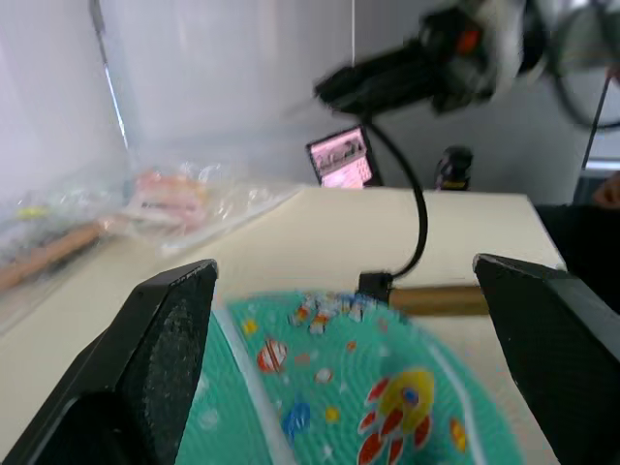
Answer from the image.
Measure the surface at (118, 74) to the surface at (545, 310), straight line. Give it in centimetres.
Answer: 99
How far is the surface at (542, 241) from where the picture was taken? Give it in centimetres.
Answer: 49
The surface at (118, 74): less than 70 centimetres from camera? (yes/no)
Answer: No
